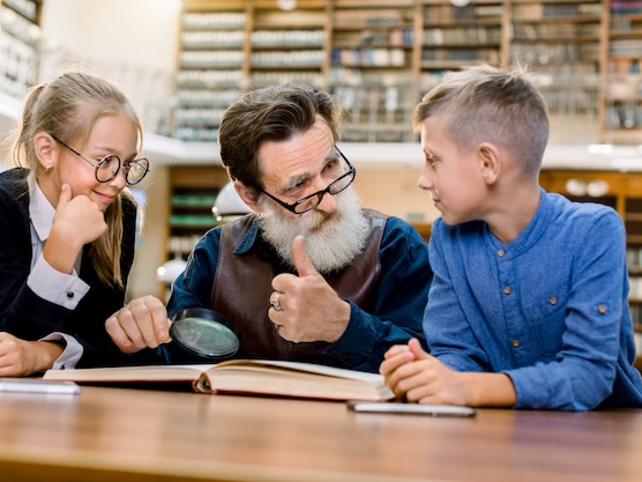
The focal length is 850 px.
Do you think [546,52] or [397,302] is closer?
[397,302]

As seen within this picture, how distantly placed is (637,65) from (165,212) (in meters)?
6.89

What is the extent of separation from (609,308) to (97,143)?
1105 millimetres

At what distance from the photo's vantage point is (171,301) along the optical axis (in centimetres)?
202

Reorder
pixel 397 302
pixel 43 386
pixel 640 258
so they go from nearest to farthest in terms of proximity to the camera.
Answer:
pixel 43 386 → pixel 397 302 → pixel 640 258

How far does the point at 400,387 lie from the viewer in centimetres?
121

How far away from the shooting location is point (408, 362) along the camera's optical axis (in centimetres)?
123

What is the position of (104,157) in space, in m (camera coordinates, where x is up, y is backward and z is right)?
(0.18, -1.83, -0.46)

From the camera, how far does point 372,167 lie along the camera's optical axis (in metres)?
11.5

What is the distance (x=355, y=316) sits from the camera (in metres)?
1.60

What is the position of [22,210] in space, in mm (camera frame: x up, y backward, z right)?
(61, -1715, -603)

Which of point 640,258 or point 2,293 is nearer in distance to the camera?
point 2,293

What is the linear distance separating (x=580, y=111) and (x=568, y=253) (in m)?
10.7

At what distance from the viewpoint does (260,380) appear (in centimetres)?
127

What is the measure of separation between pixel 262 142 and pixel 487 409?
1030 millimetres

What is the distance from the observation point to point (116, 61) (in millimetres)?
12675

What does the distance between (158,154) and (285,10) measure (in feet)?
9.46

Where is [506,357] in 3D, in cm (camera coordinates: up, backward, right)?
(-21, -154, 33)

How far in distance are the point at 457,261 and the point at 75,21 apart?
12.0m

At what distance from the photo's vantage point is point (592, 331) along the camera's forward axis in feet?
4.42

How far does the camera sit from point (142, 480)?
0.57 metres

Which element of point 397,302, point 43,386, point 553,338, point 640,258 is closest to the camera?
point 43,386

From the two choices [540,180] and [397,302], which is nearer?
[397,302]
